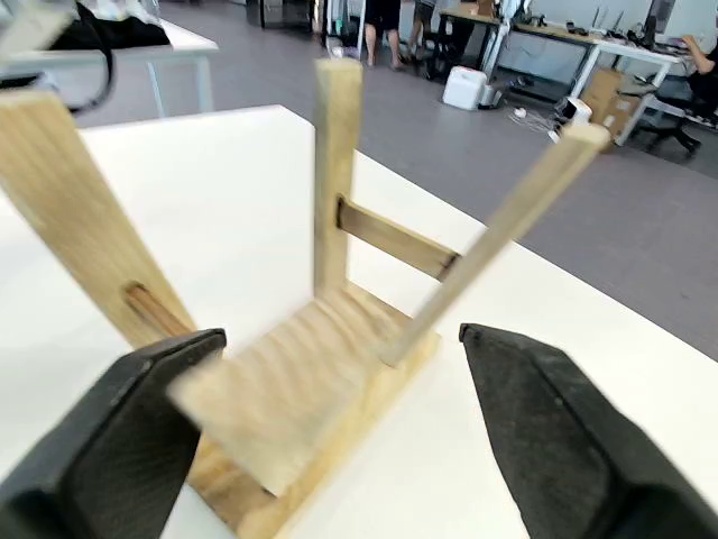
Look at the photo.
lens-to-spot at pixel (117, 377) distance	65 mm.
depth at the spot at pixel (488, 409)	86 mm.
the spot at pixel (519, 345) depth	73 mm.
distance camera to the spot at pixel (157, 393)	69 mm.
